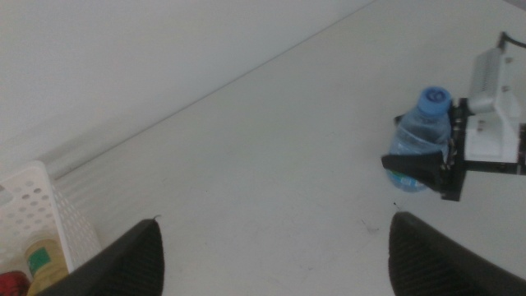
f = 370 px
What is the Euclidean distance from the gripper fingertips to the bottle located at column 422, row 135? 36.6 cm
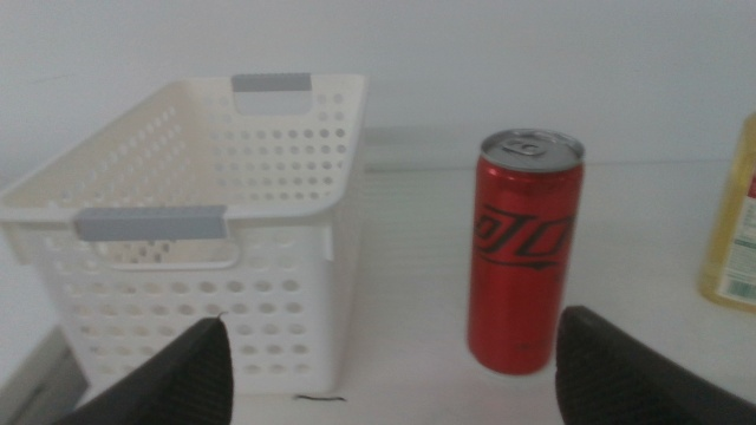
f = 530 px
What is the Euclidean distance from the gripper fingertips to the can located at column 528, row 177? 16.8 cm
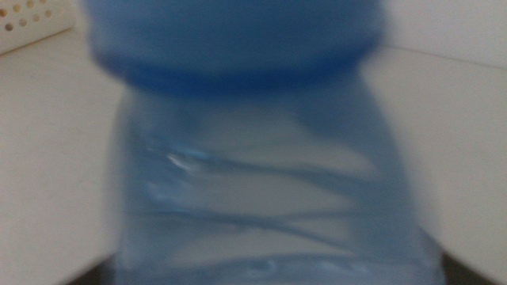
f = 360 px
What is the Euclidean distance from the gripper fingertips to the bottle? 9.0 cm
